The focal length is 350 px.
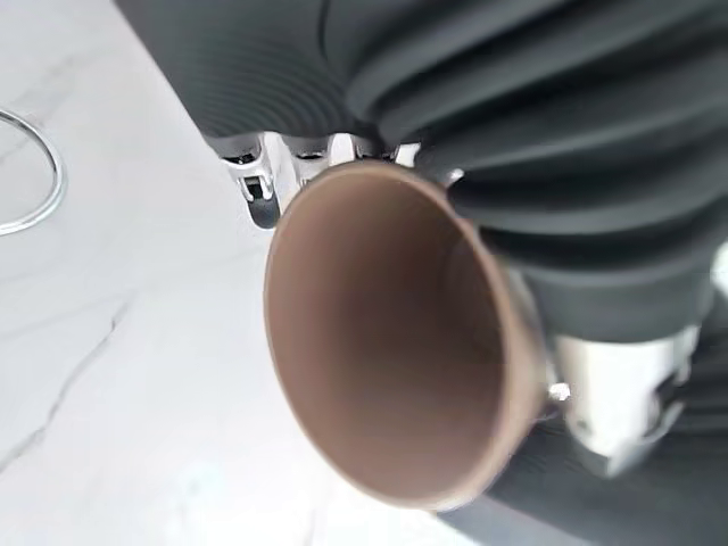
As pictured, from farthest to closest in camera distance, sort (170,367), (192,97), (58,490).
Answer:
(170,367), (58,490), (192,97)

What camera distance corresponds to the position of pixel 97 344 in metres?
0.551

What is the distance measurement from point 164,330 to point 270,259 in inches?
23.07

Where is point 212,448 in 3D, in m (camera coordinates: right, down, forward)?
(-0.254, 0.246, 0.572)

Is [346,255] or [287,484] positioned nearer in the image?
[346,255]

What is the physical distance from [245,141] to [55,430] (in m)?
0.594

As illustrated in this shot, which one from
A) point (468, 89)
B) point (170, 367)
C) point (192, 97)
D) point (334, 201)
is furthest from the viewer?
point (170, 367)

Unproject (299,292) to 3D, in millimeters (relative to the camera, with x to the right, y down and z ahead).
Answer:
(-26, -1, 127)

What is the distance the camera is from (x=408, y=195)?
119mm

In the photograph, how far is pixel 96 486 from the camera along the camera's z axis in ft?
1.570

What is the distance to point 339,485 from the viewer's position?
2.136 feet

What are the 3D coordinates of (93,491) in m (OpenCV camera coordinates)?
(-0.370, 0.264, 0.475)

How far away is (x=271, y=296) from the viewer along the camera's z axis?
4.91 inches

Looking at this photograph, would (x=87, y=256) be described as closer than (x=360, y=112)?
No

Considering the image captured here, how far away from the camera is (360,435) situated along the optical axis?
11.8 centimetres

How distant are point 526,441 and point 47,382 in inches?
25.19

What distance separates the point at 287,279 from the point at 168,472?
21.82 inches

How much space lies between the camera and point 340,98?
0.068m

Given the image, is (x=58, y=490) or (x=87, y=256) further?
(x=87, y=256)

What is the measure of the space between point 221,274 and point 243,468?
14.05 inches

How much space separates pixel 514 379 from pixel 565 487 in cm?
5.2

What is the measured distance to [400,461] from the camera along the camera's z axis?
113 millimetres

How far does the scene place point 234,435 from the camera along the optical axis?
59.8 centimetres
